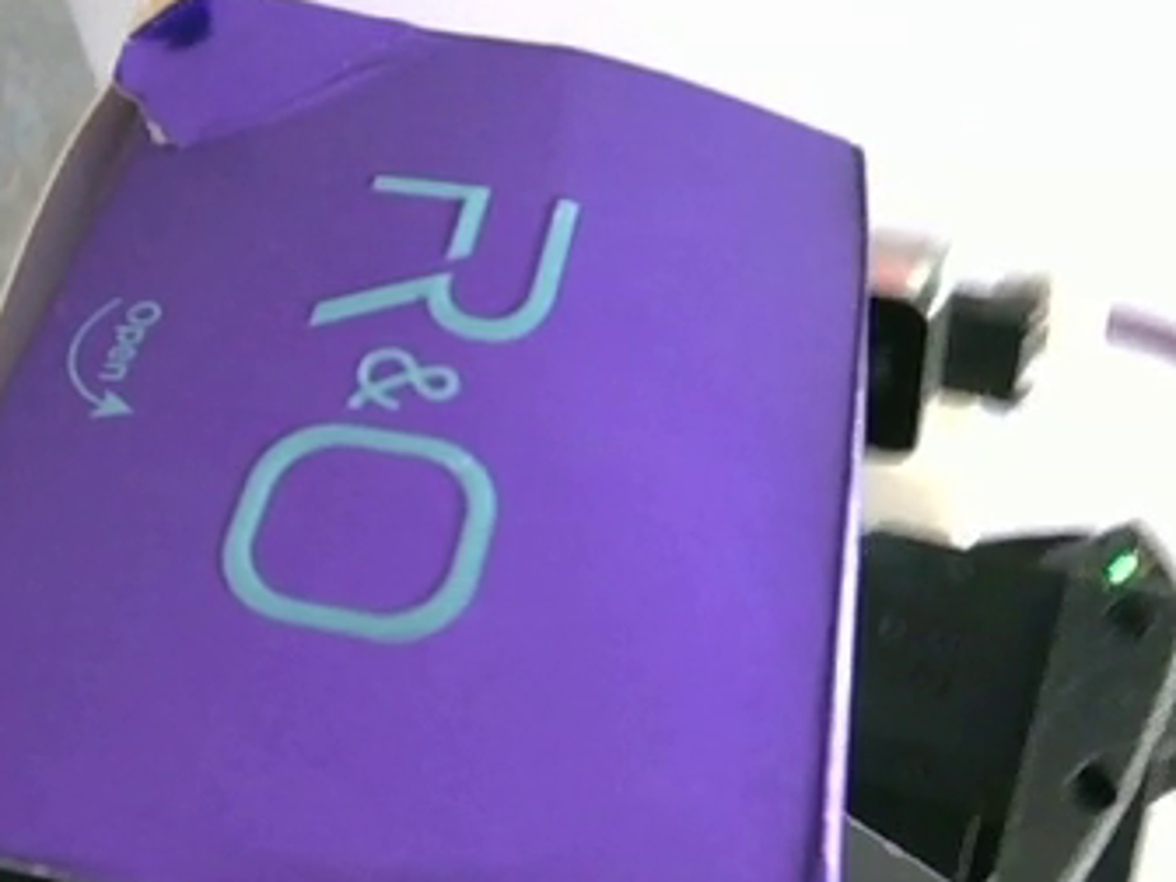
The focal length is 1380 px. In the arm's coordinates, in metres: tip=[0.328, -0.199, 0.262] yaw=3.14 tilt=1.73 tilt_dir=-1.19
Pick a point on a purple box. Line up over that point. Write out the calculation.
Purple box: pixel (376, 593)
Where the gripper would land: left of the image
Offset right in the image ~ -0.049 m (measured in the arm's xy plane; from this camera angle, the point appears right of the landing spot)
Offset up in the image ~ -0.070 m
Image right, in the arm's axes = (cos(yaw), sin(yaw)) = (cos(3.14), sin(3.14)) = (-1.000, 0.002)
Image up, in the arm's axes = (-sin(yaw), cos(yaw)) = (-0.002, -1.000)
Move = offset right * image right + offset up * image up = -0.049 * (-1.000, 0.002) + (-0.070) * (-0.002, -1.000) = (0.049, 0.070) m
New position = tip + move = (0.328, -0.199) + (0.049, 0.070) = (0.377, -0.129) m
Length of the move = sqrt(0.049**2 + 0.070**2) = 0.085 m
Lined up to begin with (within 0.02 m)? 0.085 >= 0.02, so no
